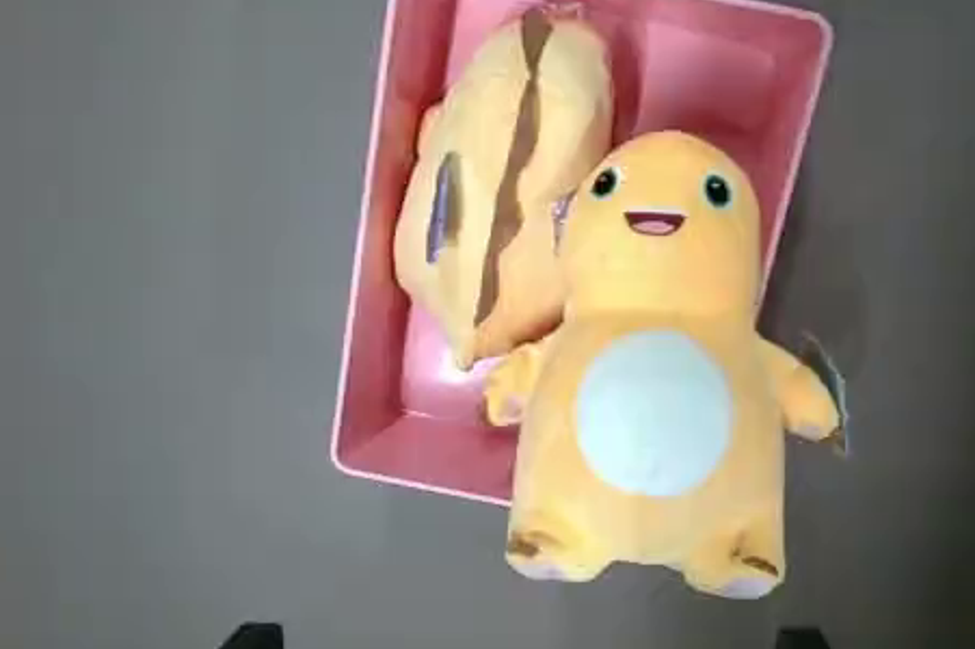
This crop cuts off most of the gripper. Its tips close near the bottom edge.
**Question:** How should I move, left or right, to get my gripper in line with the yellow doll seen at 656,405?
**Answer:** Right

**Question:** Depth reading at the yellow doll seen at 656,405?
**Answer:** 408mm

